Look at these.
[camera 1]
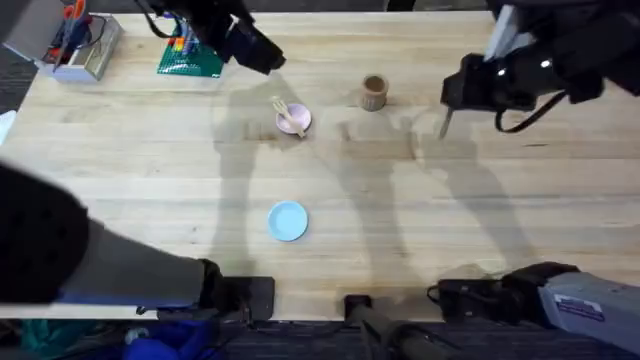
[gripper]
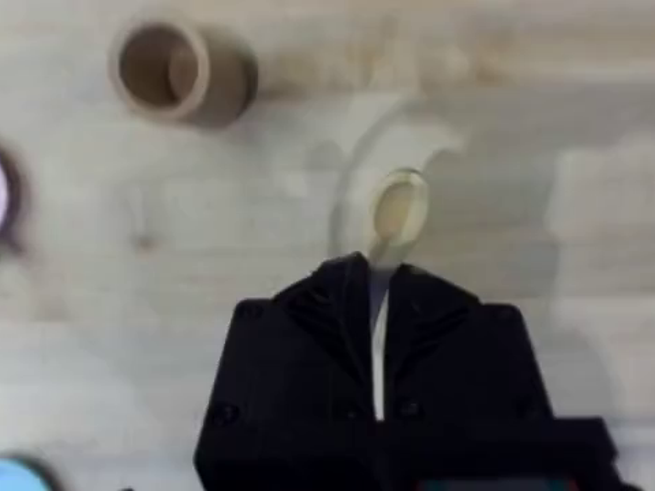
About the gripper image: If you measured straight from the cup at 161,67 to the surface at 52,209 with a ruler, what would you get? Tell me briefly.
13.2 cm
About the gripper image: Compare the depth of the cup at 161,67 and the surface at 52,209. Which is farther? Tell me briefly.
The surface at 52,209.
